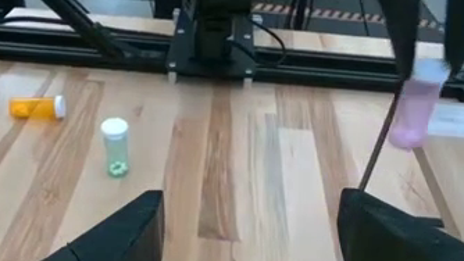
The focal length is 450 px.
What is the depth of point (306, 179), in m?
0.501
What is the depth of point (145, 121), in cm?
56.3
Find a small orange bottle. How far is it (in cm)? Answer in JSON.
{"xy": [43, 108], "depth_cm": 54.7}
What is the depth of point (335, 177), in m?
0.506
